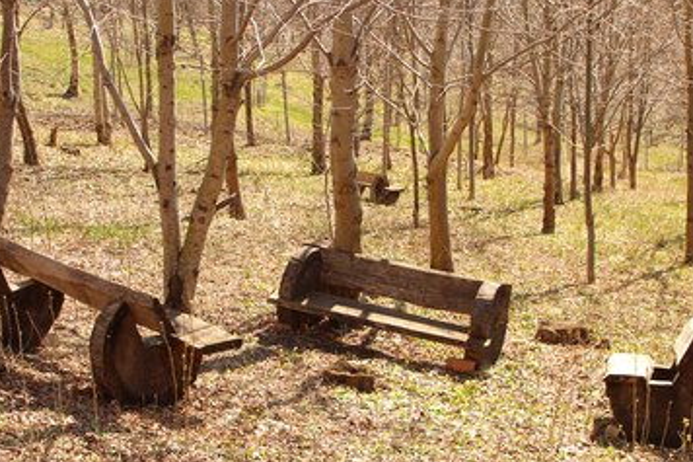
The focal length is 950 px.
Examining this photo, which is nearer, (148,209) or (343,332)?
(343,332)

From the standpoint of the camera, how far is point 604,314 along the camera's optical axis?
1266 cm

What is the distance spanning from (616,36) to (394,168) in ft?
34.6

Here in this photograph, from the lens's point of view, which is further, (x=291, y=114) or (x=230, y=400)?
(x=291, y=114)

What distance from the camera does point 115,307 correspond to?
6.10 metres

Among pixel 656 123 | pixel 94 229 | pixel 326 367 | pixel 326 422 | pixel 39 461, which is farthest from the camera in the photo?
pixel 656 123

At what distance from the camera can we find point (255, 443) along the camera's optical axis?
6076 millimetres

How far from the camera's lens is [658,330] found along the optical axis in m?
12.0

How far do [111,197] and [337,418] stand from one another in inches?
372

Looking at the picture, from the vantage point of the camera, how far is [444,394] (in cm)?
782

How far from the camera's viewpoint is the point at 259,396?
707cm

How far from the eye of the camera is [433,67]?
41.4 feet

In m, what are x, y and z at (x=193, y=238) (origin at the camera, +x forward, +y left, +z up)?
(7.73, 1.24, -0.06)

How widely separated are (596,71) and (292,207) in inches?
236

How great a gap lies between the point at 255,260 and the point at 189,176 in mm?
7588

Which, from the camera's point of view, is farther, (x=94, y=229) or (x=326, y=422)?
(x=94, y=229)

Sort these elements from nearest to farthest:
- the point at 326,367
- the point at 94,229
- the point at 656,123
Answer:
1. the point at 326,367
2. the point at 94,229
3. the point at 656,123

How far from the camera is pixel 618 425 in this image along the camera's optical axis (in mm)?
7336

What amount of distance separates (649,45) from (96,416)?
19247 mm

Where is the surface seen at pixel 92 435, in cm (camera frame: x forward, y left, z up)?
(568, 154, -124)

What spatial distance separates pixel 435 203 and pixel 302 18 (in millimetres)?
5538

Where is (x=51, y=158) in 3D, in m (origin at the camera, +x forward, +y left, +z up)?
(18.65, 5.79, 1.41)

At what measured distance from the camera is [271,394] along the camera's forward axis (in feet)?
23.5
